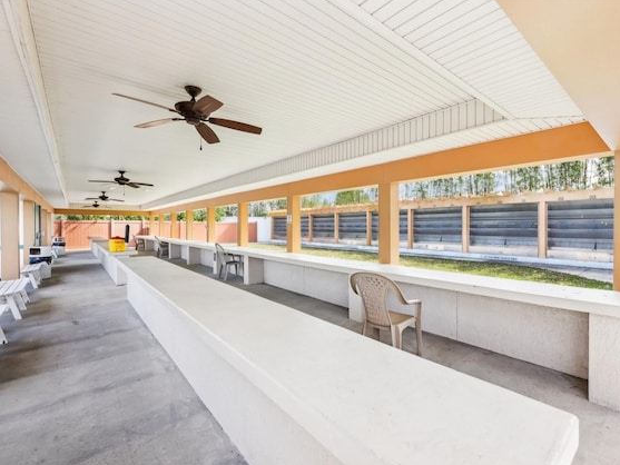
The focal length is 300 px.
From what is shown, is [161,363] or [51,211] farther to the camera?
[51,211]

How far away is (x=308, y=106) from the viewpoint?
3.45 m

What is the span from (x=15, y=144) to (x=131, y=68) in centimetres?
254

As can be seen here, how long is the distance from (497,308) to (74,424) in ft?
12.6

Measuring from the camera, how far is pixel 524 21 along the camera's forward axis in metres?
1.12

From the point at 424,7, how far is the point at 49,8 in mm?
2264

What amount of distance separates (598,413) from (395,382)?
223cm

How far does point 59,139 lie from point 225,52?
12.9 ft

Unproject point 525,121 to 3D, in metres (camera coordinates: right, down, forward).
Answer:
(2.22, -1.14, 3.03)

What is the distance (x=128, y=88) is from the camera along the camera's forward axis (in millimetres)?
3009

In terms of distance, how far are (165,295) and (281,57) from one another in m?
2.18

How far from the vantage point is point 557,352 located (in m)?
2.79

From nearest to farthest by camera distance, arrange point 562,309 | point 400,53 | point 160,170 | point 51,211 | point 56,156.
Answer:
point 400,53
point 562,309
point 56,156
point 160,170
point 51,211

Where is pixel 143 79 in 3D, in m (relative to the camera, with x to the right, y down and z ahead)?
(-1.53, -1.41, 2.84)

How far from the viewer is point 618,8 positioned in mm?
975

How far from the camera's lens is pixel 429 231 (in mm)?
11031

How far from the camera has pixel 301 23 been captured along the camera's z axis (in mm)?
2033

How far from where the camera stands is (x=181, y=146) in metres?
5.17

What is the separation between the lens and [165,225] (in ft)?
65.0

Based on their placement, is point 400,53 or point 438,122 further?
point 438,122

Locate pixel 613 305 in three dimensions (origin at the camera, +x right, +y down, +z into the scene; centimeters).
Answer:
(220, 53, 210)

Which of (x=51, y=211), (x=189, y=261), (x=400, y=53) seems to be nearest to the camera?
(x=400, y=53)

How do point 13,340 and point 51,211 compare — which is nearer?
point 13,340
